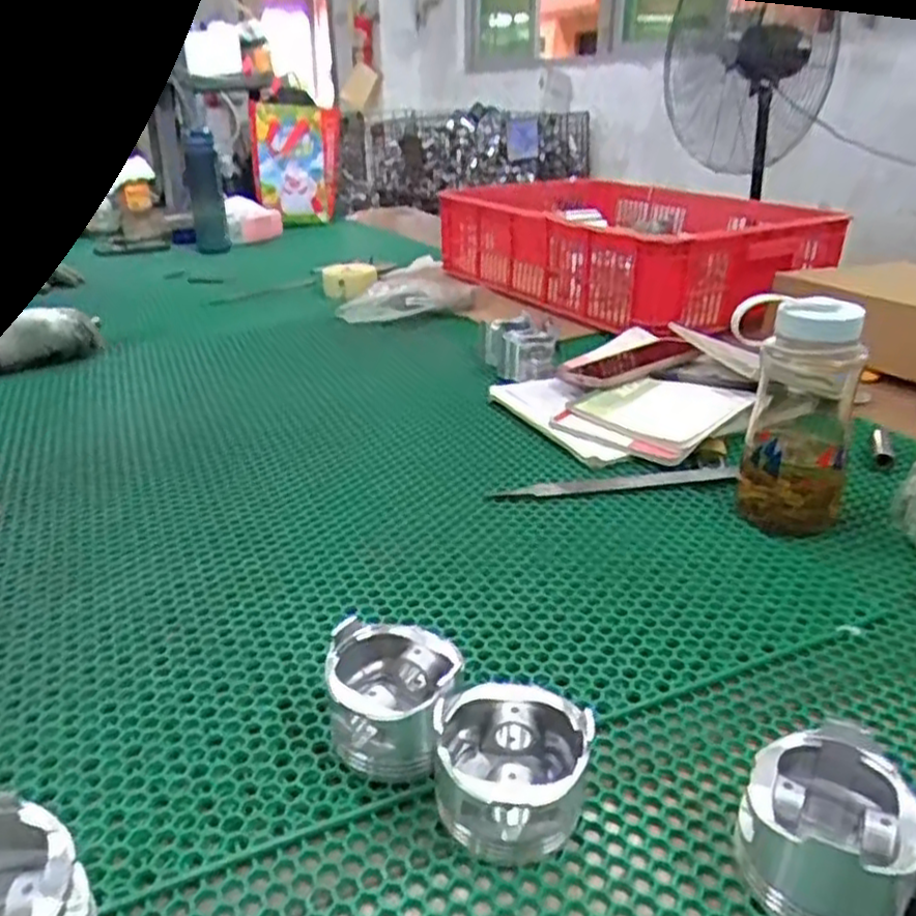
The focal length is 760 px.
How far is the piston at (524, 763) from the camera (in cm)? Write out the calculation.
Endpoints: (512, 682), (512, 866)
True span: about 9.1 cm
Apparent span = 866 - 682 = 184 px
Distance = focal length * true span / apparent span = 760 * 9.1 / 184 = 37.6 cm
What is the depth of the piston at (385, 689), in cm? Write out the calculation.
Endpoints: (393, 623), (393, 783)
True span: about 8.7 cm
Apparent span = 783 - 623 = 160 px
Distance = focal length * true span / apparent span = 760 * 8.7 / 160 = 41.3 cm
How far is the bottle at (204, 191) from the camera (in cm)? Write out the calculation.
Endpoints: (194, 129), (215, 253)
True span: about 27.6 cm
Apparent span = sqrt((215 - 194)^2 + (253 - 129)^2) = 126 px
Distance = focal length * true span / apparent span = 760 * 27.6 / 126 = 166.5 cm
